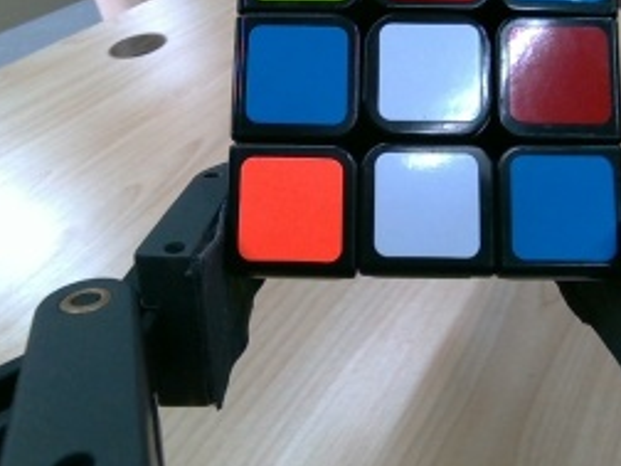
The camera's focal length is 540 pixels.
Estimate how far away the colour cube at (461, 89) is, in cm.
8.6
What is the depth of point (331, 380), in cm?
19.8
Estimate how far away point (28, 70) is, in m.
0.444
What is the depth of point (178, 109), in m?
0.367
